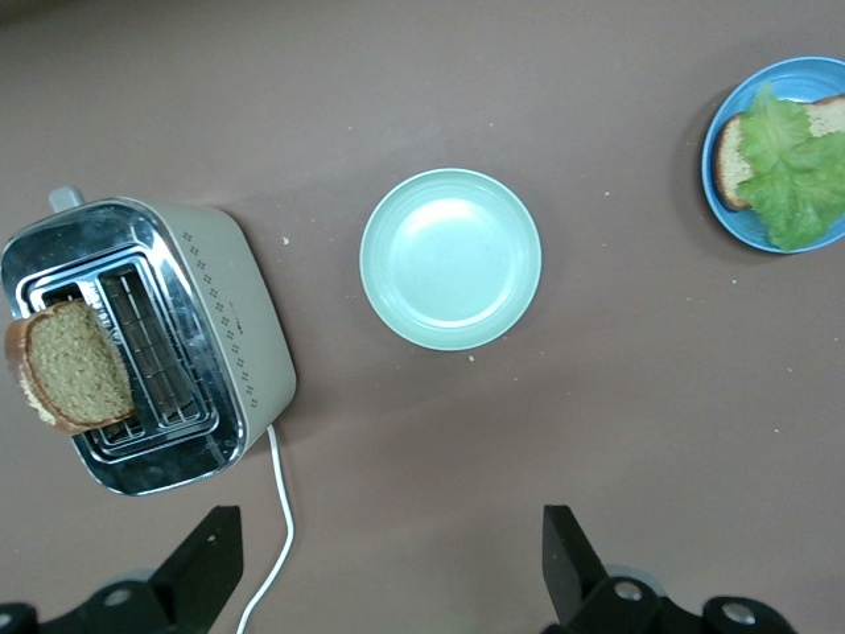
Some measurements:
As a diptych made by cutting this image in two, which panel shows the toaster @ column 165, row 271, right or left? left
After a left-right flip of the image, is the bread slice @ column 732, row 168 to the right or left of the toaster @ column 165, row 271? left
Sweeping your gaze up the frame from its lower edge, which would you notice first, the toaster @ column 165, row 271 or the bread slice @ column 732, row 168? the toaster
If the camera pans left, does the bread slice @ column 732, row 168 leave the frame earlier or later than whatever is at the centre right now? earlier
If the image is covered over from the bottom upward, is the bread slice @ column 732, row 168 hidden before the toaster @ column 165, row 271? no
